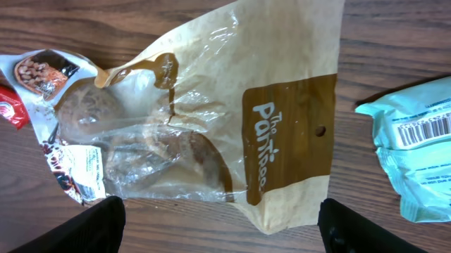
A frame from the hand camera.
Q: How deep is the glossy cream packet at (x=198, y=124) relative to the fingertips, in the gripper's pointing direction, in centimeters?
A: 5.3
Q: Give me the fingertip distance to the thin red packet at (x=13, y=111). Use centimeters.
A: 21.1
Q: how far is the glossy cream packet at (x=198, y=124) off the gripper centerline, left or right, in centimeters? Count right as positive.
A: -1.5
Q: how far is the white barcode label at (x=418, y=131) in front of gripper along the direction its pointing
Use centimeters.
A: 3.1
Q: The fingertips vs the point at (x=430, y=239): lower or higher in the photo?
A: higher
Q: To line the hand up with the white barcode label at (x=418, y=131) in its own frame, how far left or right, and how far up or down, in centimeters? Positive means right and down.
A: [9.8, -2.1]
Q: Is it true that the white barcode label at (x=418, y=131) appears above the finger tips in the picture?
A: yes
